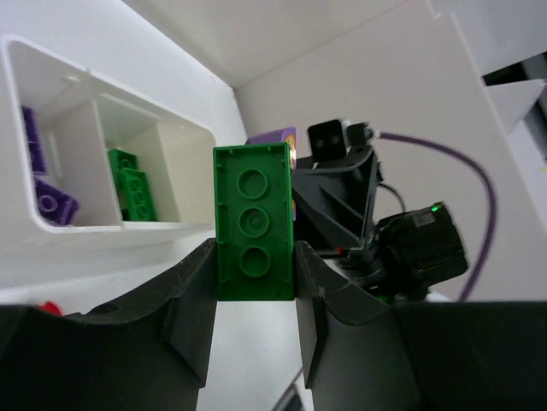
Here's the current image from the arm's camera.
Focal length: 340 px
<question>If the photo were cut along a vertical line running between the green brick at [253, 200] and the green lego at [120, 158], which piece would hold the green brick at [253, 200], the left or right one? Format: JSON</question>
<answer>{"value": "right"}</answer>
<question>If the green brick at [253, 200] were nudged slightly to the left in the image, would the gap between it and the green lego at [120, 158] in the photo shrink? Format: JSON</question>
<answer>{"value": "yes"}</answer>
